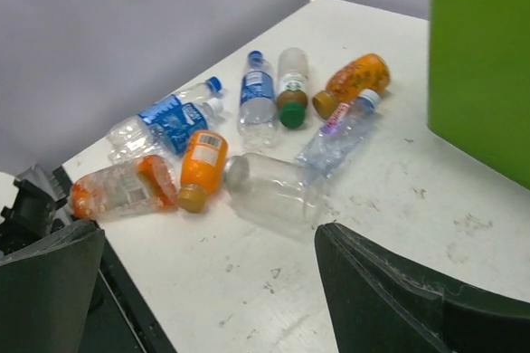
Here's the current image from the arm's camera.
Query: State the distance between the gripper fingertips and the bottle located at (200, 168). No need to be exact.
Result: roughly 41 centimetres
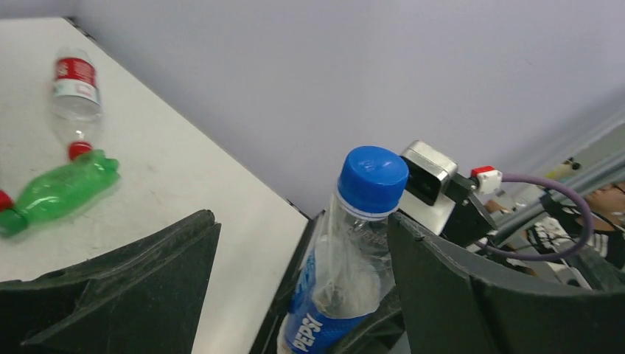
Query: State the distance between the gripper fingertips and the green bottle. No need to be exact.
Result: roughly 41 centimetres
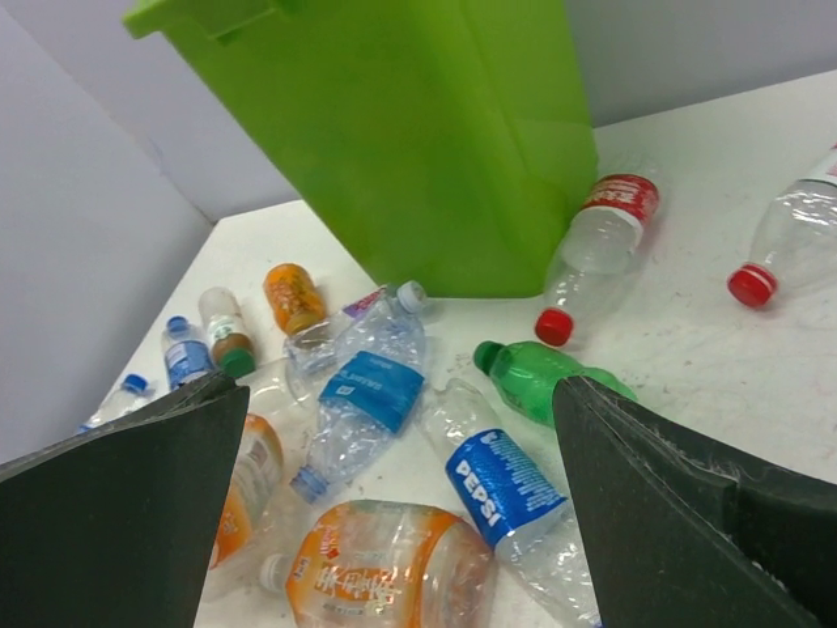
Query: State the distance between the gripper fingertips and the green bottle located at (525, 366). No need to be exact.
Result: roughly 32 centimetres
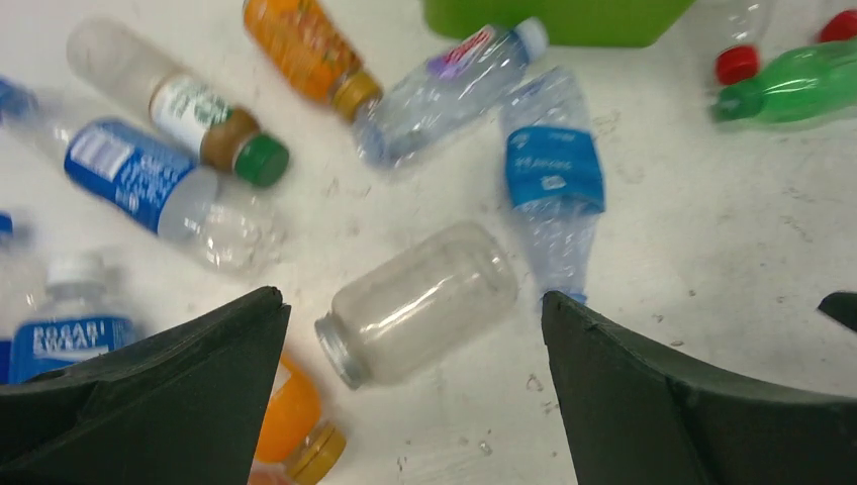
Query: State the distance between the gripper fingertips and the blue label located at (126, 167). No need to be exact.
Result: roughly 25 centimetres
